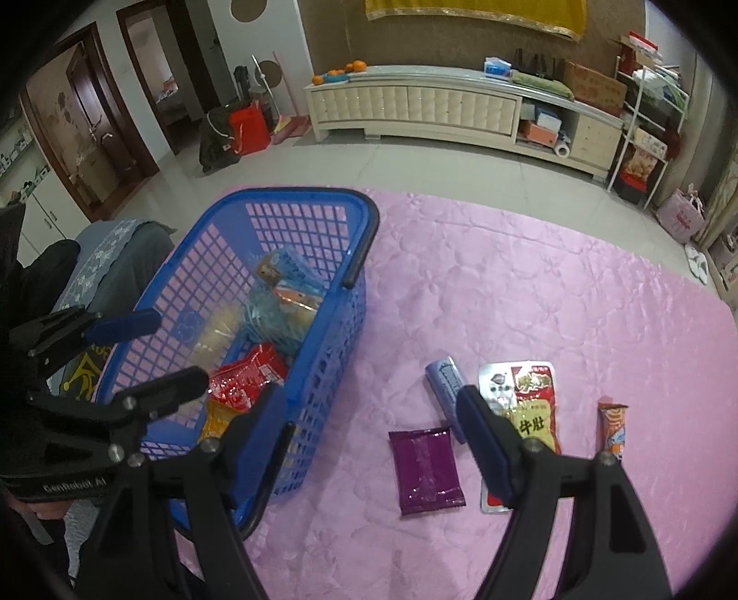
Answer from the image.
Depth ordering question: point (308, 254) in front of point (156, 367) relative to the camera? no
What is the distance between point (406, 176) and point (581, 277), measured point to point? 1053 mm
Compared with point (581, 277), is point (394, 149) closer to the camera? no
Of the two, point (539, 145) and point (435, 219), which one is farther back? point (539, 145)
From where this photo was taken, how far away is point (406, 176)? 1166 mm
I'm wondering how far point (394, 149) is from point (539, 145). 798 mm
